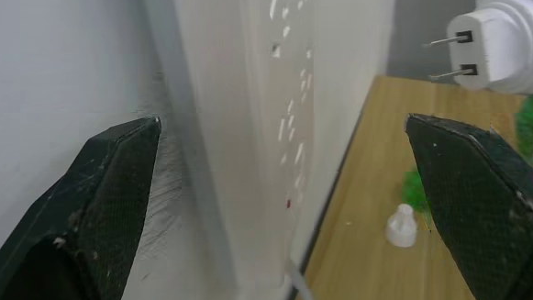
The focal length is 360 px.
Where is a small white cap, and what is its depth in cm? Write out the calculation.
Position in the image: (403, 228)
Edges: (401, 204), (401, 247)
Span in pixels = 247 - 204 = 43 px
True span ~ 3.9 cm
Depth = focal length * true span / span in pixels = 360 * 3.9 / 43 = 32.7 cm
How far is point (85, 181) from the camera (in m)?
0.065
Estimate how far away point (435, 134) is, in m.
0.085
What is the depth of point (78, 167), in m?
0.068
